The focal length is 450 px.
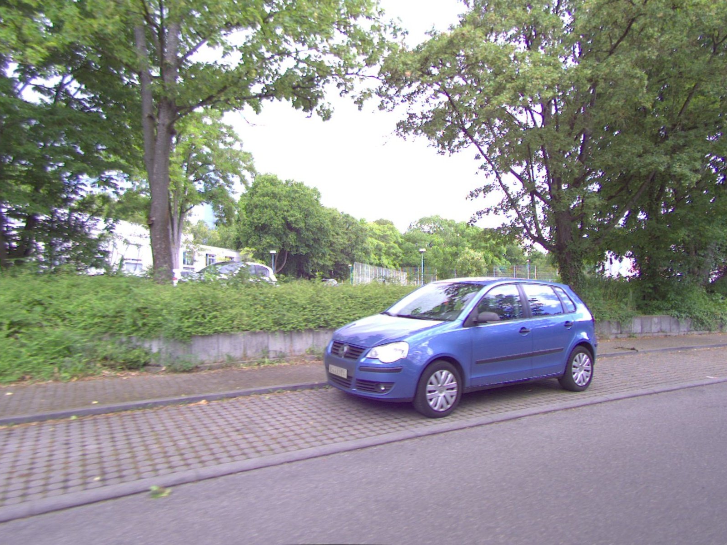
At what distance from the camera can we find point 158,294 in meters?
6.86

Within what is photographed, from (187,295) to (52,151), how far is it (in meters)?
5.29

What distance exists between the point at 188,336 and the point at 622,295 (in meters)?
11.2

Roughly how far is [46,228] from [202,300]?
7421 millimetres

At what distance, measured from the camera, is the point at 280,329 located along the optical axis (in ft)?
24.0

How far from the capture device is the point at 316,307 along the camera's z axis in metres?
7.91

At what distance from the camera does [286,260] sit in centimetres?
6487

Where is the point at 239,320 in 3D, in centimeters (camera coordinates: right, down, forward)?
(-199, 74, 704)

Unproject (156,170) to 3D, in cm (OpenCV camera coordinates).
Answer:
(-463, -220, 977)

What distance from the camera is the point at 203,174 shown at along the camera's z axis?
3448 centimetres

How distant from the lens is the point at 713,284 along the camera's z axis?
17478 mm

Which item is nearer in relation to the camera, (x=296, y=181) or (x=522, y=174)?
(x=522, y=174)

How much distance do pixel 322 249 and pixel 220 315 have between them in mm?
55170

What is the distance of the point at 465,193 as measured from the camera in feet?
42.2

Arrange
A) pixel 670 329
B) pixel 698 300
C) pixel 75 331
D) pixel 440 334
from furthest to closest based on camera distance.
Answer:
pixel 698 300 → pixel 670 329 → pixel 75 331 → pixel 440 334

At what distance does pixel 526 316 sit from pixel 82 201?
1206cm

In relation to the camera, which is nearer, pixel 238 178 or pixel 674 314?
pixel 674 314

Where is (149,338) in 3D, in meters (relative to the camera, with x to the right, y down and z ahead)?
(-3.17, 0.93, 6.42)

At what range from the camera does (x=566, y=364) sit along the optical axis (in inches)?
237

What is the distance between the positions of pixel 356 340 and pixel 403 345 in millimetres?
565

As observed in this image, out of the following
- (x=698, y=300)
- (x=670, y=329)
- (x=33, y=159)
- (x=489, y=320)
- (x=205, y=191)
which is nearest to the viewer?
(x=489, y=320)

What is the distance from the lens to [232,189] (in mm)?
33405
